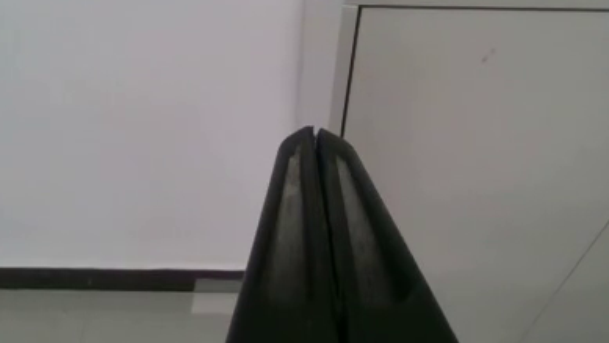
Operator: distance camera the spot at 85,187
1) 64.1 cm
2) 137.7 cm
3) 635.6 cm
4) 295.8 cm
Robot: 1
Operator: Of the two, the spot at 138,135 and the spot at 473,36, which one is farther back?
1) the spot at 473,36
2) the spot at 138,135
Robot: 2
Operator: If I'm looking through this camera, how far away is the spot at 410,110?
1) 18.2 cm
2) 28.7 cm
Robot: 2
